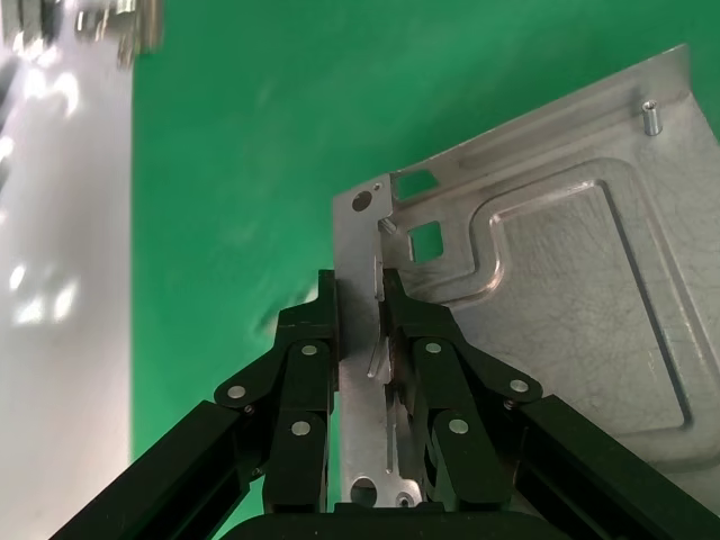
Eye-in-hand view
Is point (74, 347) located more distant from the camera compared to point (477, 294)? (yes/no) yes
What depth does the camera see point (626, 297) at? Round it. around 14 cm
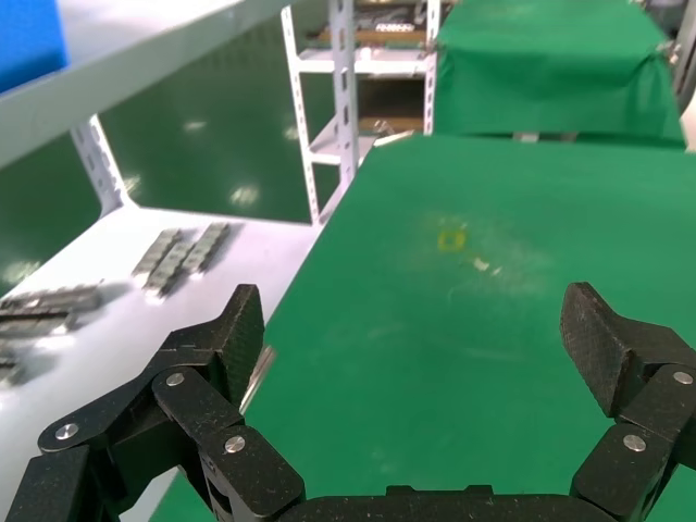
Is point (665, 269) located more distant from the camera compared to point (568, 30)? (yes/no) no
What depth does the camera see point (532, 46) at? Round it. around 114 cm
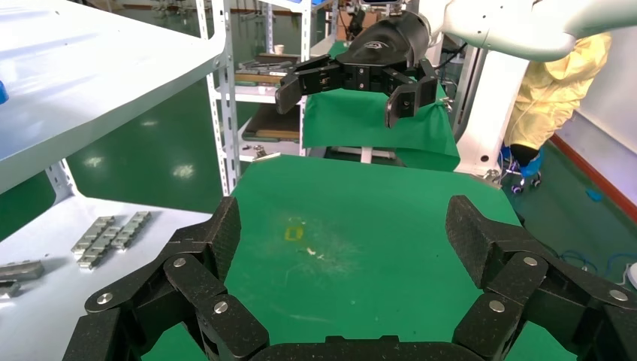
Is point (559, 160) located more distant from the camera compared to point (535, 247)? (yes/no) yes
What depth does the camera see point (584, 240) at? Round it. around 191 cm
